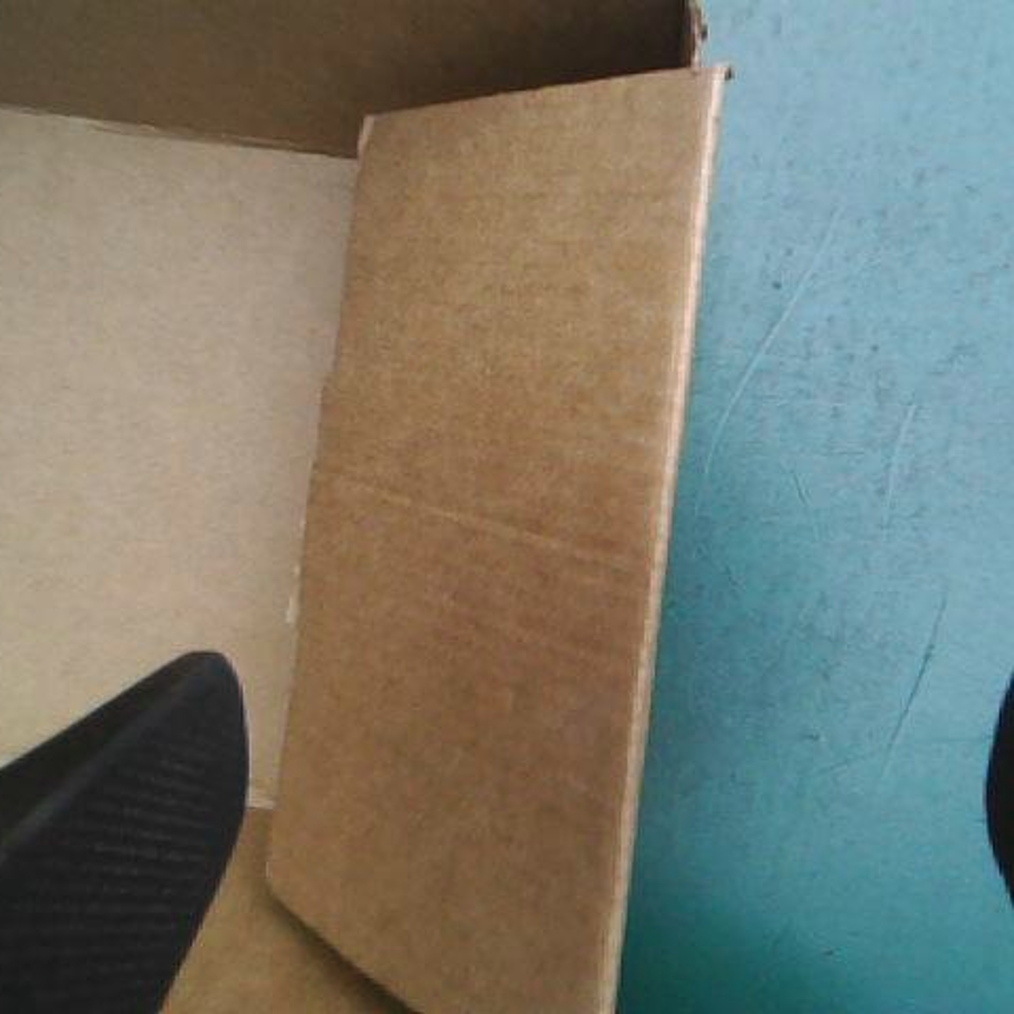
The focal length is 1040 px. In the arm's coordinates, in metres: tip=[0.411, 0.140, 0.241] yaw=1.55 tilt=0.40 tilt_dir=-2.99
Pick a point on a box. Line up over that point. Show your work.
Box: at (153, 180)
Spot straight below the gripper: (632, 677)
Gap right in the picture ≈ -0.138 m
Gap up in the picture ≈ 0.109 m
Picture right, in the arm's axes = (cos(yaw), sin(yaw)) = (cos(1.55), sin(1.55)) = (0.021, 1.000)
Picture up, in the arm's axes = (-sin(yaw), cos(yaw)) = (-1.000, 0.021)
Move = gap right × picture right + gap up × picture up = -0.138 × (0.021, 1.000) + 0.109 × (-1.000, 0.021) = (-0.112, -0.136) m
New position = tip + move = (0.411, 0.140) + (-0.112, -0.136) = (0.299, 0.004) m
Length of the move = √((-0.112)² + (-0.136)²) = 0.176 m
Already lined up (within 0.02 m)? 0.176 ≥ 0.02, so no
